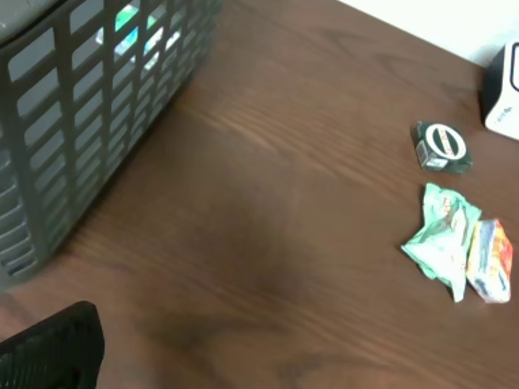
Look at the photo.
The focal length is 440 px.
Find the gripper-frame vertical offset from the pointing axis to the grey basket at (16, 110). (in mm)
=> up: 16
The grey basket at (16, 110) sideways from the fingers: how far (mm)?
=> left: 122
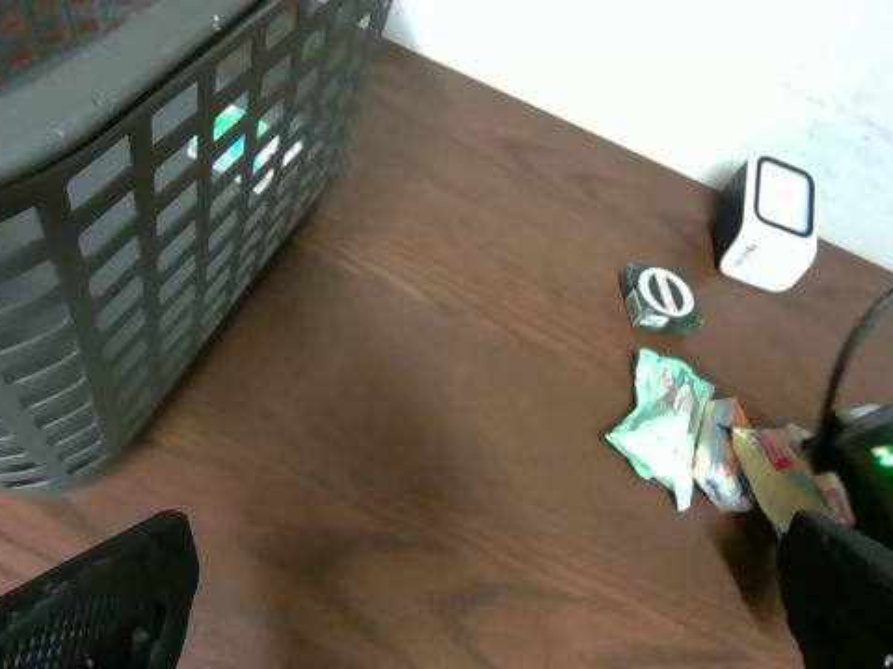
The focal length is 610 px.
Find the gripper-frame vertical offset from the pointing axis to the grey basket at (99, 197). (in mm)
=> up: 31
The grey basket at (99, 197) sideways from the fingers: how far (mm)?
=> left: 114
